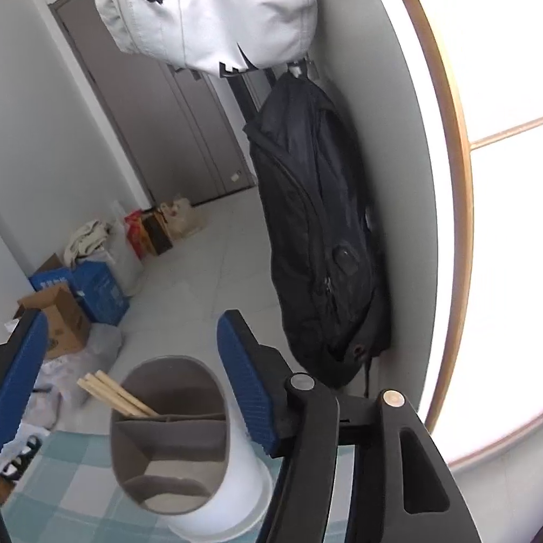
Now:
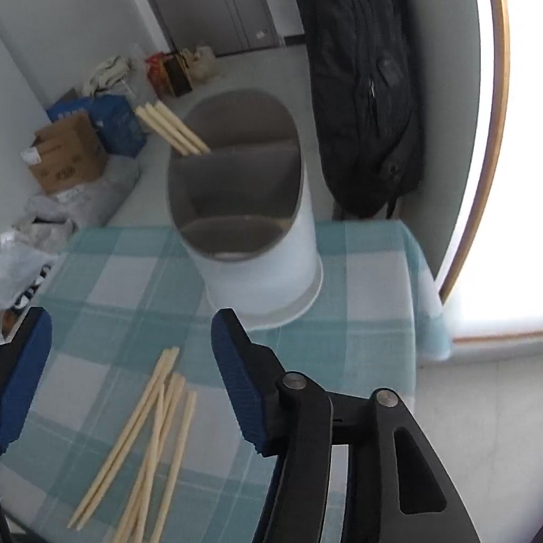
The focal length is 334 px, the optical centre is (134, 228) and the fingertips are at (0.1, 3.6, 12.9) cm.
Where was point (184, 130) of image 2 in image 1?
[123, 393]
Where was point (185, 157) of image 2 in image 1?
[126, 418]
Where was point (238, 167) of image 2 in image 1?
[173, 430]
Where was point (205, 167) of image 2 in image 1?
[144, 428]
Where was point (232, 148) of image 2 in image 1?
[165, 417]
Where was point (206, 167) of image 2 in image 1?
[145, 429]
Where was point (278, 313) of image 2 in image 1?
[224, 532]
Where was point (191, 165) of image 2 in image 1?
[132, 426]
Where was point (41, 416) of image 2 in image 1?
out of view
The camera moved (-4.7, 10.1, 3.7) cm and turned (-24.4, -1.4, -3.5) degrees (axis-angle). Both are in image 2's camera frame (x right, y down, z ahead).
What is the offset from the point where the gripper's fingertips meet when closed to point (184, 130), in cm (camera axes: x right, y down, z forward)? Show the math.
Same point in image 1: (123, 393)
Lens distortion: too large to triangulate
Depth: about 25.5 cm
Right of the camera: about 4.0 cm
Down from the camera: about -7.8 cm
From the fingertips = (right, down, depth) - fingertips = (4.0, -7.8, 25.5) - (0.1, 3.6, 12.9) = (3.9, -11.4, 12.6) cm
Between the fingers? no
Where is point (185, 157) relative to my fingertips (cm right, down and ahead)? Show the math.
Same point in image 1: (126, 418)
Lens distortion: too large to triangulate
Depth: about 25.8 cm
Right of the camera: about 4.1 cm
Down from the camera: about -5.7 cm
From the fingertips = (right, down, depth) - fingertips = (4.1, -5.7, 25.8) - (0.1, 3.6, 12.9) = (4.0, -9.3, 12.9) cm
Between the fingers? no
